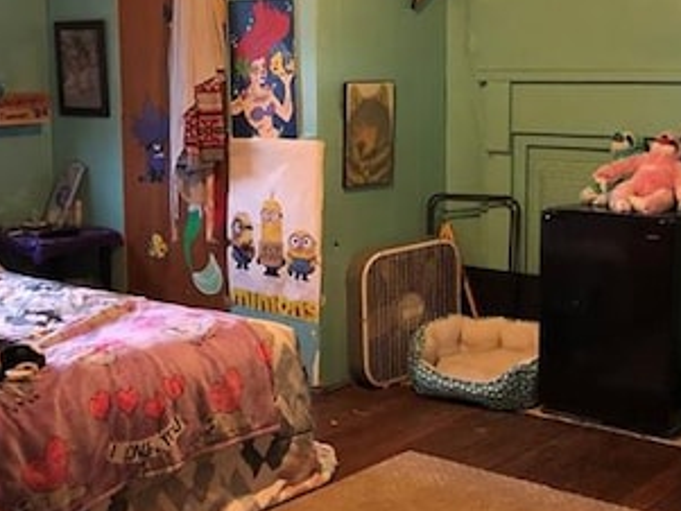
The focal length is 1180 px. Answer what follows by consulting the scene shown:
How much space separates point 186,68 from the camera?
477cm

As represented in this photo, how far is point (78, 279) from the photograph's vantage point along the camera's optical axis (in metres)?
5.36

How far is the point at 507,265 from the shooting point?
5.06 metres

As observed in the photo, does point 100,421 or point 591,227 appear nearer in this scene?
point 100,421

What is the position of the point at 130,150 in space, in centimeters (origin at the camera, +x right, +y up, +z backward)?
(-93, 47, -521)

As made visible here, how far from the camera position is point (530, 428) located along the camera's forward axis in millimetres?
4213

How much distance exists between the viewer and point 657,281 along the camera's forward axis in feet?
13.1

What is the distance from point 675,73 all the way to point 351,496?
209 centimetres

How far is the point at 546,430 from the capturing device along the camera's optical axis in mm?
4185

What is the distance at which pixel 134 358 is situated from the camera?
10.5 ft

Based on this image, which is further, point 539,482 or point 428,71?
point 428,71

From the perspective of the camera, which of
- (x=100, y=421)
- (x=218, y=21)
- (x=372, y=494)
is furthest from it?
(x=218, y=21)

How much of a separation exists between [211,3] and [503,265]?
1.66m

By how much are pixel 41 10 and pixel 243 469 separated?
2.88m

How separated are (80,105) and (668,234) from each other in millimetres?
2775

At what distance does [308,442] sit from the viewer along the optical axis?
3.65m

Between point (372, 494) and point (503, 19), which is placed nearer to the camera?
point (372, 494)

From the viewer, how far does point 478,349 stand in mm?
4880

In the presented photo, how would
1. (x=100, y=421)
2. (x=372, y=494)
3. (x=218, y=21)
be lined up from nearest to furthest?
(x=100, y=421) → (x=372, y=494) → (x=218, y=21)

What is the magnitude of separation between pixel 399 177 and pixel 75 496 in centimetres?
236

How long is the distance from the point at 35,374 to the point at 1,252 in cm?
226

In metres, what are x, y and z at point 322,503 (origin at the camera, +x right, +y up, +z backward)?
(-0.05, -0.73, -3.50)

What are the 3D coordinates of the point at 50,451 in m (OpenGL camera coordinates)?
(-0.71, -0.48, -2.90)
